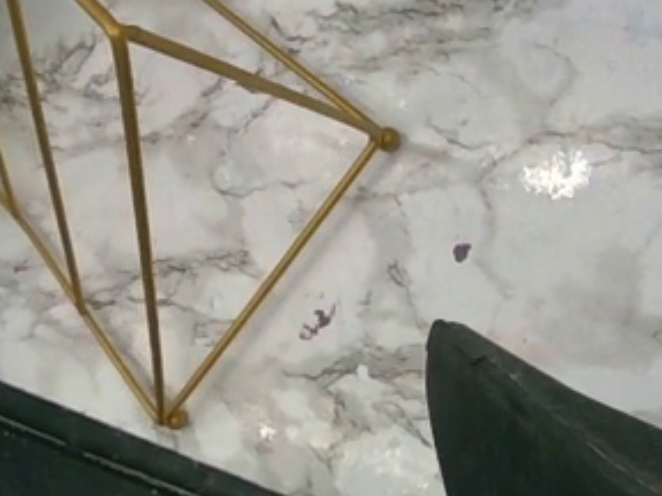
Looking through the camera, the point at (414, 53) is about 44.8 cm away.
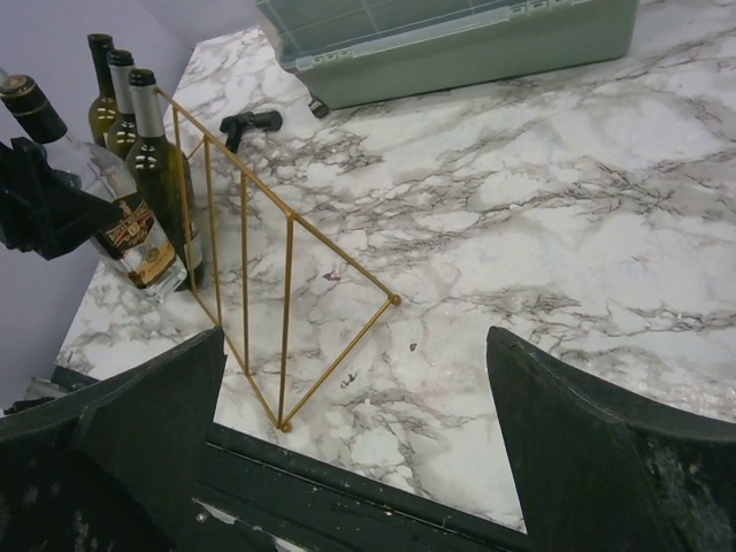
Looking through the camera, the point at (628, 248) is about 42.1 cm away.
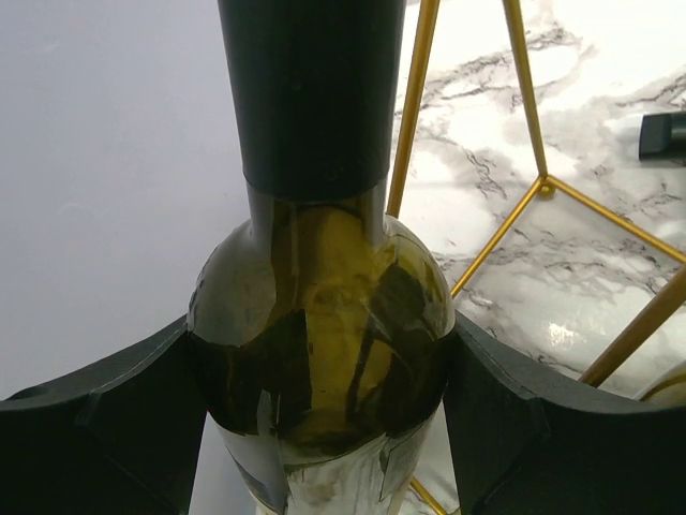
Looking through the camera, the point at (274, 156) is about 7.4 cm away.
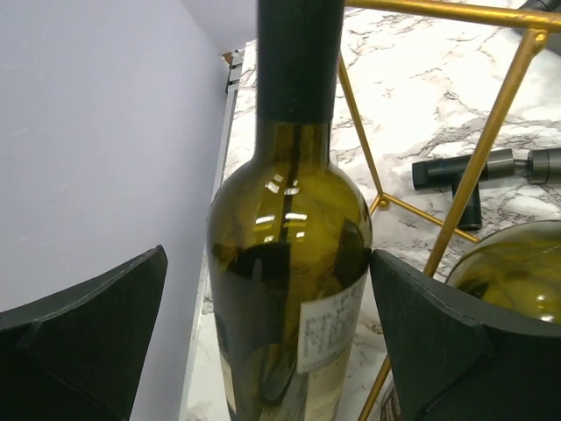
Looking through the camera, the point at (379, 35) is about 39.5 cm away.
